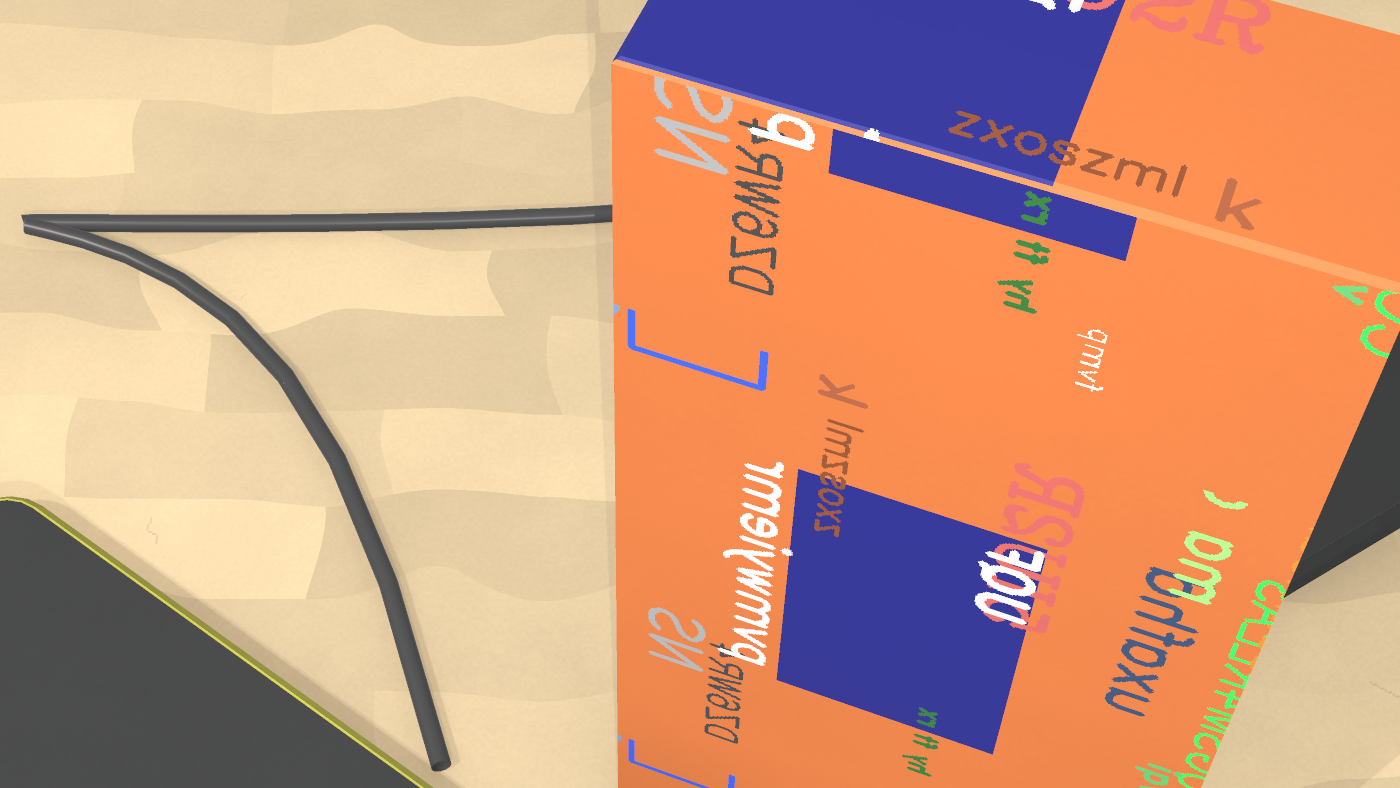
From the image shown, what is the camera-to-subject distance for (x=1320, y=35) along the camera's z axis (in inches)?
9.80

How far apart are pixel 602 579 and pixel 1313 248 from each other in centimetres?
20.7

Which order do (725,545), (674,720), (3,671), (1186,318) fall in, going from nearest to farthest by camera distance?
1. (1186,318)
2. (725,545)
3. (674,720)
4. (3,671)

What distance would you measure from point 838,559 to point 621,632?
50mm

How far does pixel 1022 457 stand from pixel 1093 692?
1.92 inches

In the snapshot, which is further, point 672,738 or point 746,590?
point 672,738

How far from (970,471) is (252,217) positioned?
22.7 cm

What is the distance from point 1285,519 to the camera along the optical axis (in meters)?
0.261

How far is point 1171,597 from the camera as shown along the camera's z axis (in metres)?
0.281

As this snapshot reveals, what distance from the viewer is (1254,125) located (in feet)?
0.788

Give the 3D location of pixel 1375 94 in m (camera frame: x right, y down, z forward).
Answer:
(0.073, -0.032, 0.244)

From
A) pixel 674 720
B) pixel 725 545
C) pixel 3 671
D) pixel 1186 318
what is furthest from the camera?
pixel 3 671

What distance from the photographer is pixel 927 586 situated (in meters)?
0.299

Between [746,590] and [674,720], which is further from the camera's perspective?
[674,720]

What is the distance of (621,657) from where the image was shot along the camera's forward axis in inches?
13.57

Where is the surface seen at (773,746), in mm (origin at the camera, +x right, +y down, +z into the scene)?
(11, 54, 349)

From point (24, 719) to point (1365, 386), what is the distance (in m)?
0.243

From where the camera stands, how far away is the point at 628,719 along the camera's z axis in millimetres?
359

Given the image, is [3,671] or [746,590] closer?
[746,590]

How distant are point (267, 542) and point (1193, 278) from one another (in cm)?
22.7

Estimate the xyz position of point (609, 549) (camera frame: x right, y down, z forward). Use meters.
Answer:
(-0.017, 0.029, 0.419)

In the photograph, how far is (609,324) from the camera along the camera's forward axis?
0.451m

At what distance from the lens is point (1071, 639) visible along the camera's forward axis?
11.66 inches
